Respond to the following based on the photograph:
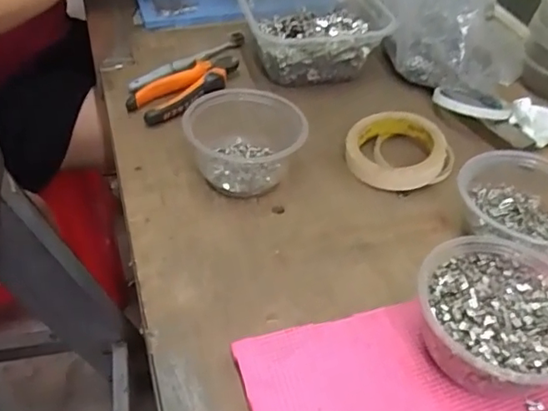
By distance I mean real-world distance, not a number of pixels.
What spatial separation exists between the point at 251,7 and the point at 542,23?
1.184 ft

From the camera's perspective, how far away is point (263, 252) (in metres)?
0.501

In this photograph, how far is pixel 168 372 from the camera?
42.0cm

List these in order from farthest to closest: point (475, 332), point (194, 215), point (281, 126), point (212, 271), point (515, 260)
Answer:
point (281, 126)
point (194, 215)
point (212, 271)
point (515, 260)
point (475, 332)

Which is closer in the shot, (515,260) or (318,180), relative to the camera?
(515,260)

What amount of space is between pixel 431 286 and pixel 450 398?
78mm

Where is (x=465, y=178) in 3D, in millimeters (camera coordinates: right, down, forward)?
(173, -25, 518)

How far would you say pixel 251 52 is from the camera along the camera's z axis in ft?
2.436

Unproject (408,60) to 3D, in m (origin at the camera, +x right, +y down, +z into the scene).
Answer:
(0.163, -0.176, 0.690)

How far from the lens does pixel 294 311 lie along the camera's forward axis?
461mm

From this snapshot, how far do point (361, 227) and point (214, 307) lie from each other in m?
0.160

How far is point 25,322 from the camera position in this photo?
116.9cm

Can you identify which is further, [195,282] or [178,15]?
[178,15]

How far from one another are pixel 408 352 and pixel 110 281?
89.4cm

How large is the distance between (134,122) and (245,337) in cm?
29.6

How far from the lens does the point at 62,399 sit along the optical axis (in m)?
1.127

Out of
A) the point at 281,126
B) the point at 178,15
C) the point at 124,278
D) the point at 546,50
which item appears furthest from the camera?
the point at 124,278

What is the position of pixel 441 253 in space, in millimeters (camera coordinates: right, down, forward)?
(124, 35, 428)

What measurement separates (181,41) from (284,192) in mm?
313

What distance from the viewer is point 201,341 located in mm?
435

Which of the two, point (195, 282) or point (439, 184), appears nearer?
point (195, 282)

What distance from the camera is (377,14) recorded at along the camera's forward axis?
733 mm

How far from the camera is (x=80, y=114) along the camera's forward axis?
87.3cm
